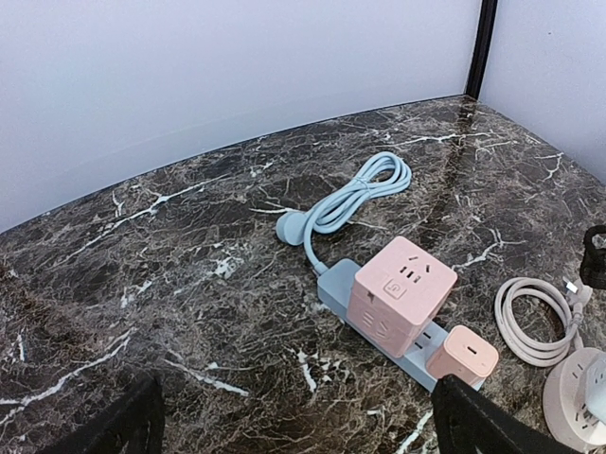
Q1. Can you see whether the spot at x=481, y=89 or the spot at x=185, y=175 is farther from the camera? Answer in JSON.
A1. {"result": "spot at x=481, y=89"}

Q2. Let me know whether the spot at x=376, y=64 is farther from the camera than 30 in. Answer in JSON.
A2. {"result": false}

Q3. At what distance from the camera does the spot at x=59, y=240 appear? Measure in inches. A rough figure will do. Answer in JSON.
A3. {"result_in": 15}

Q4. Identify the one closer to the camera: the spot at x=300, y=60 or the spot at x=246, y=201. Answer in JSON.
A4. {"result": "spot at x=246, y=201"}

